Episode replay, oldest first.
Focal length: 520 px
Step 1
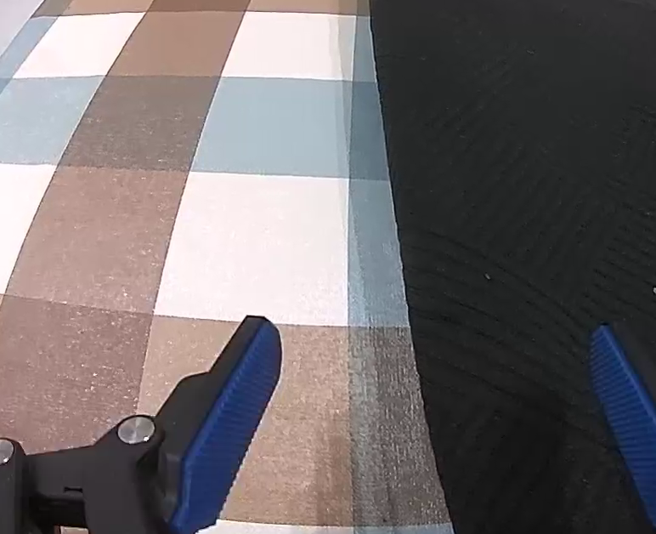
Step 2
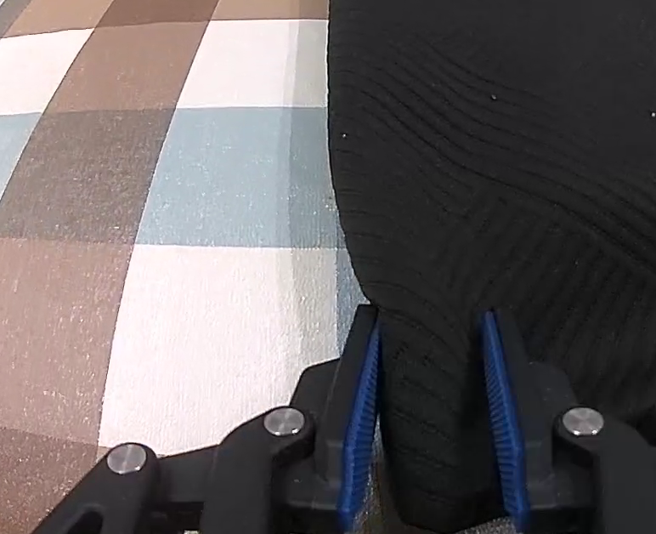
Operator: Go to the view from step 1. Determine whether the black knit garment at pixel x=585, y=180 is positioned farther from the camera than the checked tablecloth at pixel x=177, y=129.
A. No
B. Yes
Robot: A.
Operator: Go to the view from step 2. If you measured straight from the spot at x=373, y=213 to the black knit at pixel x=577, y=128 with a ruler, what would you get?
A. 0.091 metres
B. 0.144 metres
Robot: A.
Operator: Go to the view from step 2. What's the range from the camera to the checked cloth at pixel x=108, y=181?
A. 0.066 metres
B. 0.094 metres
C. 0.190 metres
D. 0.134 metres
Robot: C.
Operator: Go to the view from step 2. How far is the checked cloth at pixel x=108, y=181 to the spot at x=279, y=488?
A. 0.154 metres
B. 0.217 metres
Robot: A.
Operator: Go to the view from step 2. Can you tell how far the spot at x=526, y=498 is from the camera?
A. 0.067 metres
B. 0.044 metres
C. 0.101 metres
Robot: A.
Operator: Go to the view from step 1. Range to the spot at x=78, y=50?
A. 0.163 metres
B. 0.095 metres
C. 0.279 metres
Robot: C.
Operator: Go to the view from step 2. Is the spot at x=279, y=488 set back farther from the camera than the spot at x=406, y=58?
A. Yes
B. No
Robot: B.
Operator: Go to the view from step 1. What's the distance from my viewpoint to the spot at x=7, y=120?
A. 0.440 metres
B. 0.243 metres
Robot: B.
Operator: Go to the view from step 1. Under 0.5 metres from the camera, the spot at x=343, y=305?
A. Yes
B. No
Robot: A.
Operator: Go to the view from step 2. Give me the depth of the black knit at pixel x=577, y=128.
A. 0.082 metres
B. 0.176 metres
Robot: B.
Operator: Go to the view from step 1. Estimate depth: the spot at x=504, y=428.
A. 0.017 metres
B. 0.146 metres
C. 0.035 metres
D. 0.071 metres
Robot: B.
